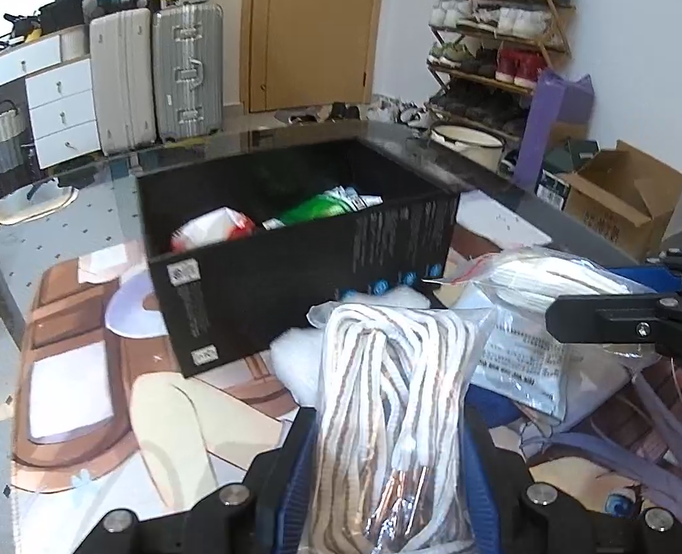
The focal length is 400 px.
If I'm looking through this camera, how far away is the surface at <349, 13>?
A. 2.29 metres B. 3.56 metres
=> A
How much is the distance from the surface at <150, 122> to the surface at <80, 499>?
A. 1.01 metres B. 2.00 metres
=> B
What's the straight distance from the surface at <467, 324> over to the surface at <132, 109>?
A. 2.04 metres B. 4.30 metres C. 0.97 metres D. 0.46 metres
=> A
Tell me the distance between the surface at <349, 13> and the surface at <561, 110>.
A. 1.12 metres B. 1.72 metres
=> B
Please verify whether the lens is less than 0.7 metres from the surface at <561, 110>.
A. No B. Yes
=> A
